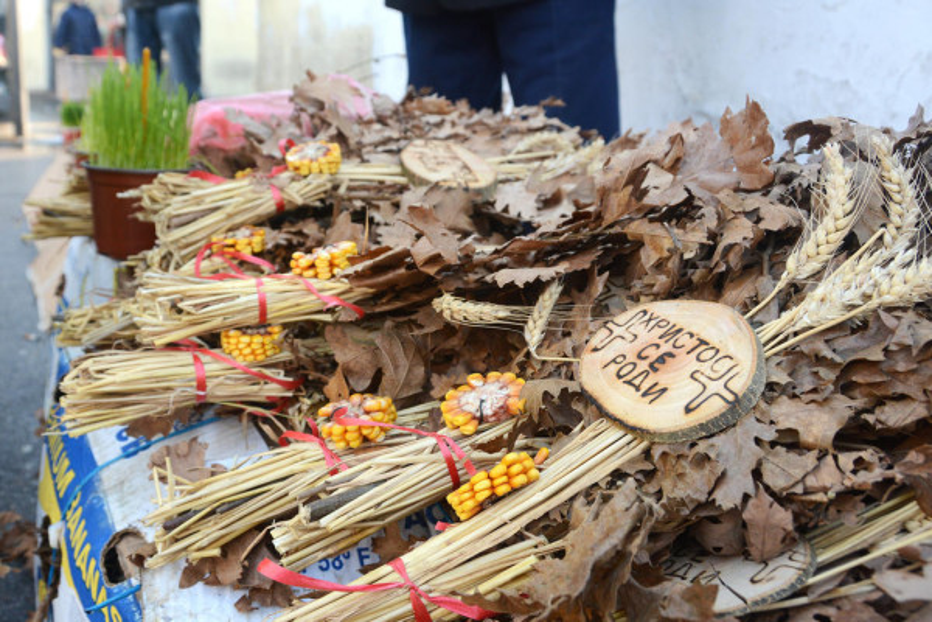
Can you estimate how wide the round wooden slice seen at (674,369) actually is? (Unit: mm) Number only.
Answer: 102
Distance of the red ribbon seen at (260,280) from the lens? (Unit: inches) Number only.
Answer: 29.6
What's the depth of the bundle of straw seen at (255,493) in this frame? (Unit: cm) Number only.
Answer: 65.0
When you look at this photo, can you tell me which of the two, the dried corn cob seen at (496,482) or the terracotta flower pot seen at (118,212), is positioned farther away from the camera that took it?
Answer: terracotta flower pot
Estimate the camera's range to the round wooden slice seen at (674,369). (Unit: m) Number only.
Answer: 0.584
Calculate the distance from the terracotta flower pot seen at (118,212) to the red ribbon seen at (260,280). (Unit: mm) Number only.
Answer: 318
